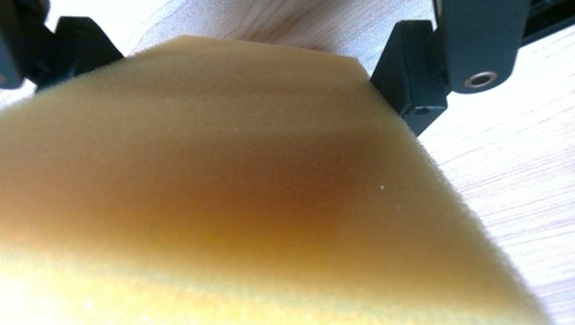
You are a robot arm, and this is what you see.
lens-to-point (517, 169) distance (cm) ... 16
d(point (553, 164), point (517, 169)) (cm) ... 2
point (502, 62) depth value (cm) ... 6
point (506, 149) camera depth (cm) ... 16
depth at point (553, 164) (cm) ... 16
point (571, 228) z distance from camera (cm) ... 18
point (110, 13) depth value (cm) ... 14
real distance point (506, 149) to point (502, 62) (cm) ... 12
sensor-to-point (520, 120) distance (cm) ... 15
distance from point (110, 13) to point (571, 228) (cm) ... 28
